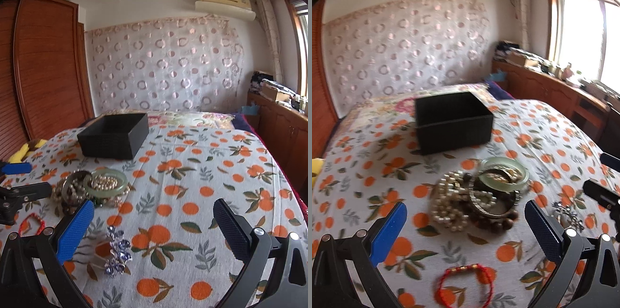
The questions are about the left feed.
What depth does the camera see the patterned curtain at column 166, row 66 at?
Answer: 1816 mm
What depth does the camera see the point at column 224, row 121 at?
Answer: 1195 mm
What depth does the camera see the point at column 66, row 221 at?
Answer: 71 mm
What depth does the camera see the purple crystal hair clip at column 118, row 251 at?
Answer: 123 mm
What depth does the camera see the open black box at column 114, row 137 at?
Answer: 263 mm
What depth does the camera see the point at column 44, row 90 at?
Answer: 789 mm
